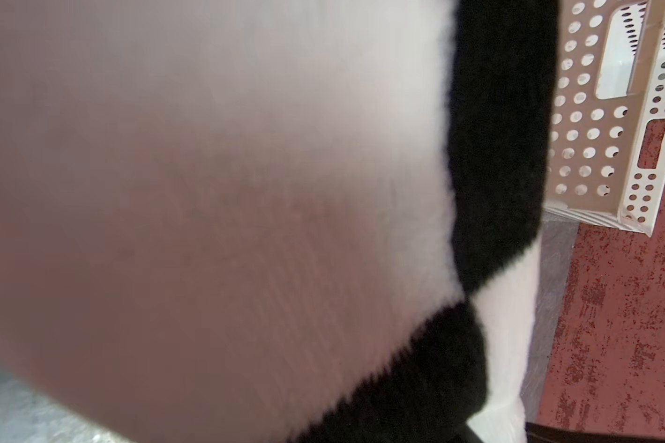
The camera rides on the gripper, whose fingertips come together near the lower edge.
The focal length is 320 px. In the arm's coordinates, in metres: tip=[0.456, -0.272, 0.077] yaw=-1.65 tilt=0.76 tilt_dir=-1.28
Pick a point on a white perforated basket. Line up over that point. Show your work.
White perforated basket: at (631, 11)
Going straight down, the gripper lands at: (236, 344)
Error right in the image ≈ 0.321 m
Error up in the image ≈ 0.189 m
Image right, in the arm's axes = (cos(yaw), sin(yaw)) = (cos(-1.65), sin(-1.65)) = (-0.079, -0.997)
Image up, in the arm's axes = (-sin(yaw), cos(yaw)) = (0.997, -0.079)
Move = error right × image right + error up × image up = 0.321 × (-0.079, -0.997) + 0.189 × (0.997, -0.079) = (0.163, -0.335) m
New position = tip + move = (0.456, -0.272) + (0.163, -0.335) = (0.619, -0.607) m
Length of the move = √(0.163² + (-0.335)²) = 0.373 m
Lined up before the move (within 0.02 m)? 0.373 ≥ 0.02, so no
